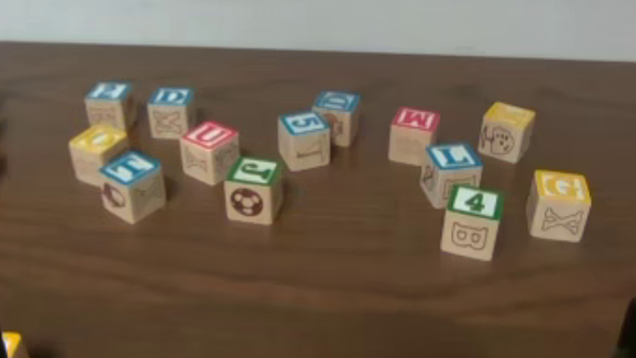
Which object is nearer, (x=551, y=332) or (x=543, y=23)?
(x=551, y=332)

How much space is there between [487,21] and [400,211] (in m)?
0.291

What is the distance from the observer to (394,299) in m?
0.336

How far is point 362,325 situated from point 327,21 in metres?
0.371

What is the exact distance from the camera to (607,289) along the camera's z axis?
0.345 meters

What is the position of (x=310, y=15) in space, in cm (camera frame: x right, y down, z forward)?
(-0.8, -16.5, 60.4)

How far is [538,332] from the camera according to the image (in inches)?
12.53

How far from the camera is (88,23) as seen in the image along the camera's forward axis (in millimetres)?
620

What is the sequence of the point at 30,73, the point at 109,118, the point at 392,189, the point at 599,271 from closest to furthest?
the point at 599,271 → the point at 392,189 → the point at 109,118 → the point at 30,73

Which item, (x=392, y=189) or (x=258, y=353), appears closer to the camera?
(x=258, y=353)

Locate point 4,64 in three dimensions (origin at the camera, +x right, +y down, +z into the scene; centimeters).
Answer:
(-31.3, -11.4, 58.6)

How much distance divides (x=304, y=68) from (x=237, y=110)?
105 millimetres

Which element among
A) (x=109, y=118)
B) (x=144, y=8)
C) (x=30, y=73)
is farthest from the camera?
(x=144, y=8)

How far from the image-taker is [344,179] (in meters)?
0.428

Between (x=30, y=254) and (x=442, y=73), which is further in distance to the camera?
(x=442, y=73)

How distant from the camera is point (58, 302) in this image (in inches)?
12.97

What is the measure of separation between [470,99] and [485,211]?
206 millimetres

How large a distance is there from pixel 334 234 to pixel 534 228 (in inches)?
4.86

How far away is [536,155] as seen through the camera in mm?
459

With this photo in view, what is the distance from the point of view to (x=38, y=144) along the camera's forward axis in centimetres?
46.4

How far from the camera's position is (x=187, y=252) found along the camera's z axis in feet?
1.197

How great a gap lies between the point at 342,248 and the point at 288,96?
207 millimetres

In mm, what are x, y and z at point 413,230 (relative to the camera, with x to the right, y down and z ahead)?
(59, 32, 385)
